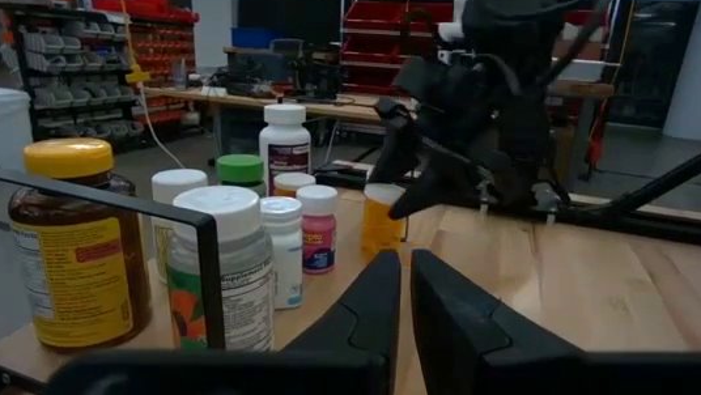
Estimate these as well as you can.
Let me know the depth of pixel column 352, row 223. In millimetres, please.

552 millimetres

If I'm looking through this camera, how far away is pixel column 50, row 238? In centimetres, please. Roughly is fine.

26 centimetres

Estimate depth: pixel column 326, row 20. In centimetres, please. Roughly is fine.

420 centimetres

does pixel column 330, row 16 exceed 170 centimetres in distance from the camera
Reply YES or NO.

YES

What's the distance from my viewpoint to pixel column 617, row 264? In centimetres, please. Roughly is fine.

55 centimetres

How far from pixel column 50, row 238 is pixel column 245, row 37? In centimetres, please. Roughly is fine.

425 centimetres

